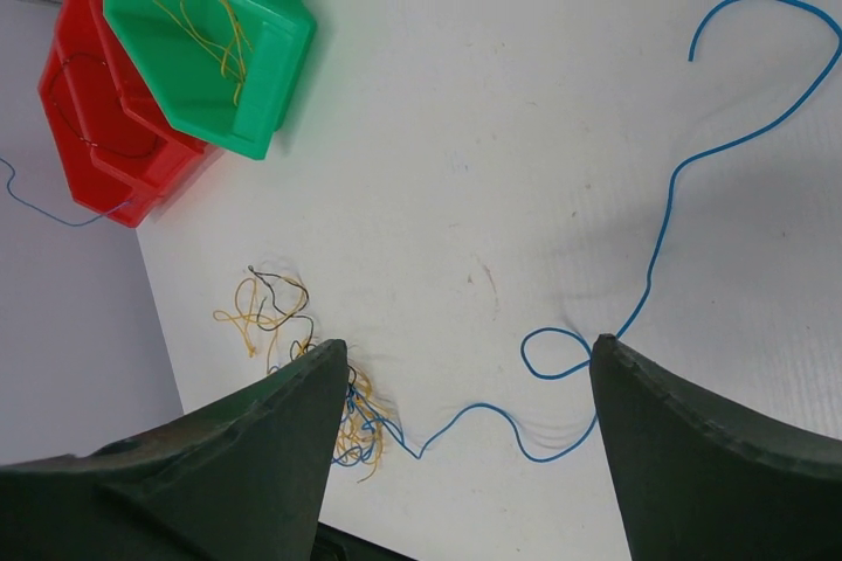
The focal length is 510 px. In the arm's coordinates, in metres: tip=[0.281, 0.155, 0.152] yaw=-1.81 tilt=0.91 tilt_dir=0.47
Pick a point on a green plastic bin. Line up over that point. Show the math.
Green plastic bin: at (178, 67)
Going straight down, the gripper lands at: (648, 270)
Gap right in the picture ≈ -0.374 m
Gap up in the picture ≈ 0.129 m
Picture right, in the arm's axes = (cos(yaw), sin(yaw)) = (cos(-1.81), sin(-1.81)) = (-0.237, -0.972)
Picture up, in the arm's axes = (-sin(yaw), cos(yaw)) = (0.972, -0.237)
Move = gap right * picture right + gap up * picture up = -0.374 * (-0.237, -0.972) + 0.129 * (0.972, -0.237) = (0.214, 0.333) m
Goal = tip + move = (0.281, 0.155) + (0.214, 0.333) = (0.495, 0.488) m
Distance to move = sqrt(0.214^2 + 0.333^2) = 0.396 m
Lined up already (within 0.02 m)? 0.396 >= 0.02, so no
